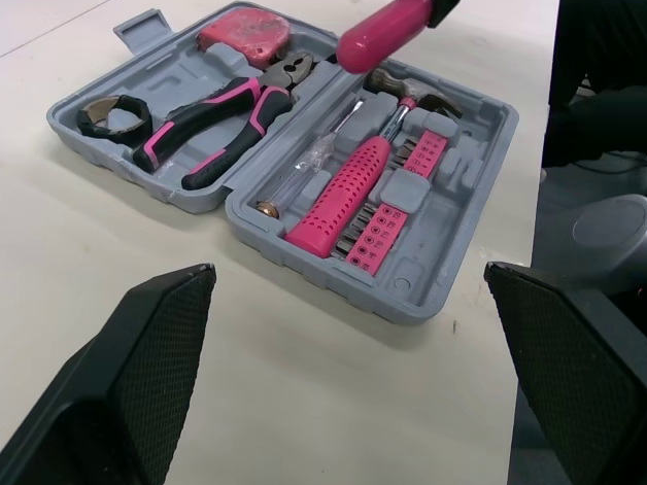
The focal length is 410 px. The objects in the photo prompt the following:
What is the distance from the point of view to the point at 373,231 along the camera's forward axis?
0.213 m

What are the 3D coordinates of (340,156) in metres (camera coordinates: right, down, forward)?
(0.011, -0.054, 0.253)

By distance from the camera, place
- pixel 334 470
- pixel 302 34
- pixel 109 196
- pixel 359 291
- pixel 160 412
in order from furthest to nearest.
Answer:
pixel 302 34
pixel 109 196
pixel 359 291
pixel 334 470
pixel 160 412

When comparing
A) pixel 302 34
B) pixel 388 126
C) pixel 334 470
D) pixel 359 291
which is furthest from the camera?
pixel 302 34

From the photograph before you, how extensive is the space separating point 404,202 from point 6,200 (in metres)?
0.215

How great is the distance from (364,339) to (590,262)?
25.4 cm

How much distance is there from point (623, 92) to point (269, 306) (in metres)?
0.982

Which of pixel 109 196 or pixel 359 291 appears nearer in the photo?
pixel 359 291

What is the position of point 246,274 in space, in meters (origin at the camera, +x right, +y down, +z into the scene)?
(-0.038, 0.016, 0.203)

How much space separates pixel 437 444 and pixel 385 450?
2.2cm

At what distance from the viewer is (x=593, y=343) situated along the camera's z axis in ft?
0.204

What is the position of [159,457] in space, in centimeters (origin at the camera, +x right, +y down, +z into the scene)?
(-2.9, 3.8, 7.0)

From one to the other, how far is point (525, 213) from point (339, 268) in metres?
0.138

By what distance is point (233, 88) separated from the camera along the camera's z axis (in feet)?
0.870

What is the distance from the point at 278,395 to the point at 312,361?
2.1cm

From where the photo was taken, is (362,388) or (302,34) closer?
(362,388)

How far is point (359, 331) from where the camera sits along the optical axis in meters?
0.190

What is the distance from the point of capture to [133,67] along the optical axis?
27.4cm

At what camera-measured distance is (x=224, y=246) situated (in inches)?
8.30

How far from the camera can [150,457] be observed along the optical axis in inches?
2.65

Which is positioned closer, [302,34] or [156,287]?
[156,287]

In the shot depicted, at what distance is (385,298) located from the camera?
0.182m

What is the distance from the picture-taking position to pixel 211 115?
0.254 m
